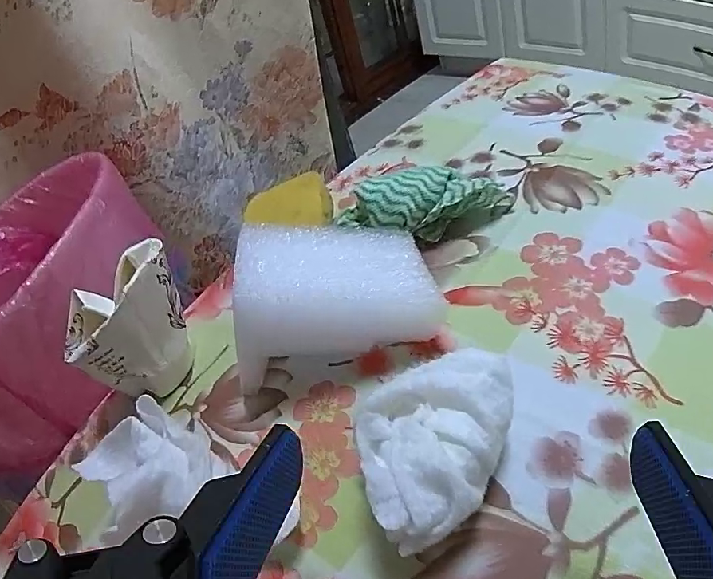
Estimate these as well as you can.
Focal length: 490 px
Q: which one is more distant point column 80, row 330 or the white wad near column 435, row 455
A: point column 80, row 330
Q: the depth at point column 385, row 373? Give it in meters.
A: 0.215 meters
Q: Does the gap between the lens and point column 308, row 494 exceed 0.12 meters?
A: yes
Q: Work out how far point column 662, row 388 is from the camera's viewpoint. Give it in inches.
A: 6.5 inches
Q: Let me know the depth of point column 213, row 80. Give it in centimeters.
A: 50.9 centimeters
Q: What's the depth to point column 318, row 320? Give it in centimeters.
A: 19.8 centimeters
